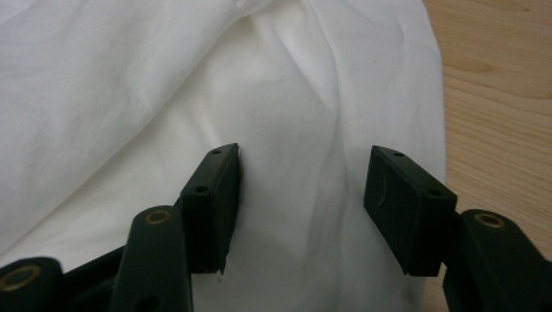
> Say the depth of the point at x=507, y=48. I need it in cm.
Depth: 14.6 centimetres.
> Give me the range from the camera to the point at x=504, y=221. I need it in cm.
Around 6.5 centimetres.
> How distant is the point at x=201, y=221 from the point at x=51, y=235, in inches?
Estimated: 2.3 inches.
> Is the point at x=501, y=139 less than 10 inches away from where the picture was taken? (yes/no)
Yes
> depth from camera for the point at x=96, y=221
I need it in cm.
Estimated at 9.2 centimetres.
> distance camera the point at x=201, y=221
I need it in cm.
Estimated at 7.1 centimetres.
